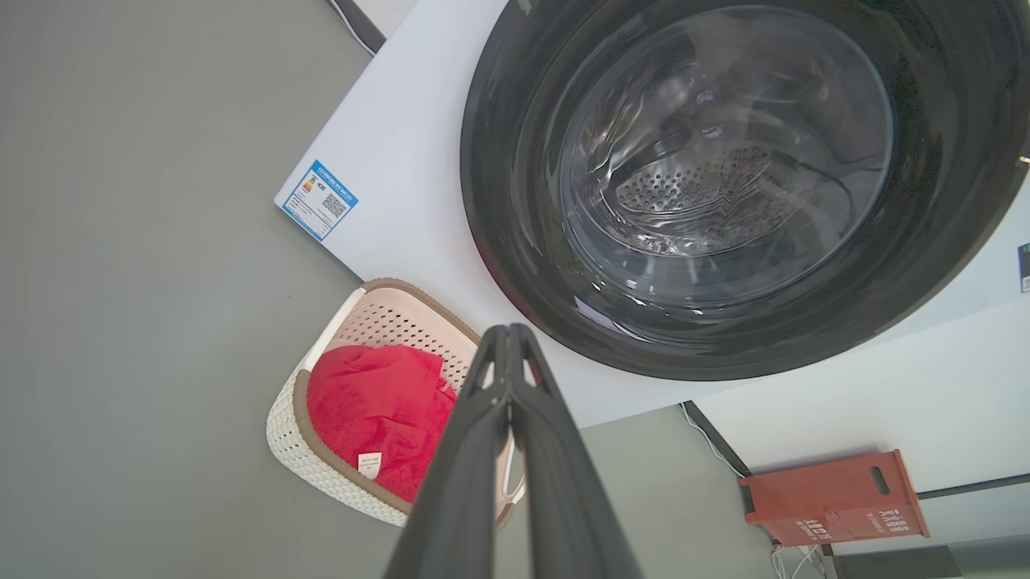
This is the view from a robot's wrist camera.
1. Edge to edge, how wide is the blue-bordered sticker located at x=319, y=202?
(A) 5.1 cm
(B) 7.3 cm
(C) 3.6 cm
B
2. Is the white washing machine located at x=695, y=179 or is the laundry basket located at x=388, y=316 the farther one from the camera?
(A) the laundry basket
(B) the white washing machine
A
